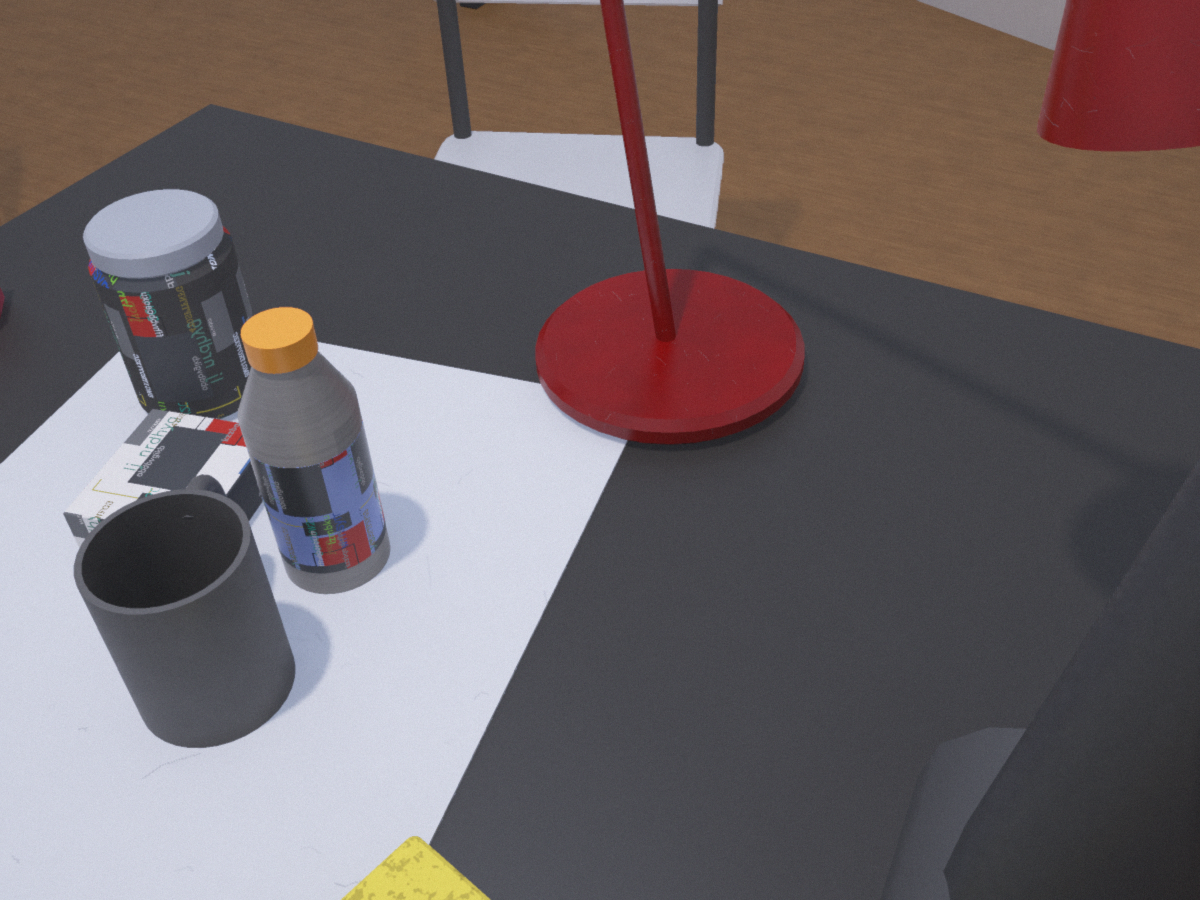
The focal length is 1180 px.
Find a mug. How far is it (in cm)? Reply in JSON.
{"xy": [201, 640], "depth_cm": 46.9}
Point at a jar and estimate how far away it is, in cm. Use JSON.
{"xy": [173, 300], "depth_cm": 61.4}
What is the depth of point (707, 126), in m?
1.778
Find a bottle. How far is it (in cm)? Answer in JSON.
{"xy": [310, 457], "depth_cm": 51.6}
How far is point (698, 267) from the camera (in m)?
0.779
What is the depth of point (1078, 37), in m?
0.361
